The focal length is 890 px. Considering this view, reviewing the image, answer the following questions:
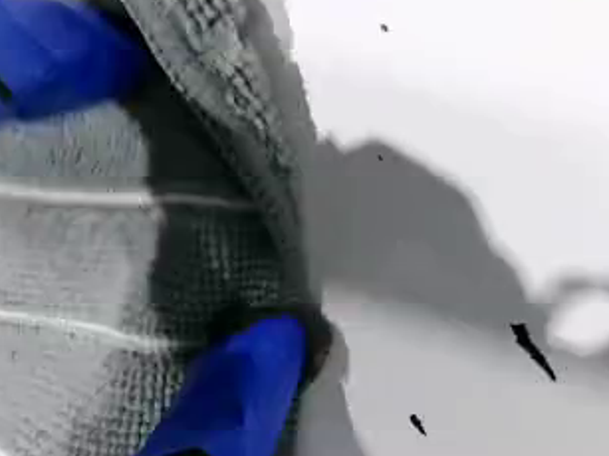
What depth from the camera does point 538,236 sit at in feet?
0.366

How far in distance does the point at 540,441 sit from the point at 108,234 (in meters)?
0.069

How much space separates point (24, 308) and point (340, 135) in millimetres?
60

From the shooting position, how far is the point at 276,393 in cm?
11.7

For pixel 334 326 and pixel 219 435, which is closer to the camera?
pixel 219 435

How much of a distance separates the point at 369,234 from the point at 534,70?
32 millimetres

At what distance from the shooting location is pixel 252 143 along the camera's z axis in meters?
0.117

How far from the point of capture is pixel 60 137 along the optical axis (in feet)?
0.435

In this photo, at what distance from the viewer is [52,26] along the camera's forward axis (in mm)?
105

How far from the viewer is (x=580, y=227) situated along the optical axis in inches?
4.26

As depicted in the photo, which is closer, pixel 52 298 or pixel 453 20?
pixel 453 20

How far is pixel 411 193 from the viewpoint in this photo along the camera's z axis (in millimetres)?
118

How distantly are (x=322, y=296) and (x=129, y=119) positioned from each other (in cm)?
3.7

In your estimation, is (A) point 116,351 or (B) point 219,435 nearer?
(B) point 219,435

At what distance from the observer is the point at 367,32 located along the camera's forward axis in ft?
0.376

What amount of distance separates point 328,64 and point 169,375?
0.172 feet

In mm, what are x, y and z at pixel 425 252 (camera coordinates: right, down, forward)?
(16, 3, 120)

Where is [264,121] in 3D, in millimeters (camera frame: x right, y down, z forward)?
(-5, -14, 118)

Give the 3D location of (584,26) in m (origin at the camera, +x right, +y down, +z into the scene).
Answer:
(0.032, -0.023, 0.101)

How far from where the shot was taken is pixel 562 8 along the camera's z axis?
0.334 ft

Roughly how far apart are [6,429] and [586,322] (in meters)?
0.098
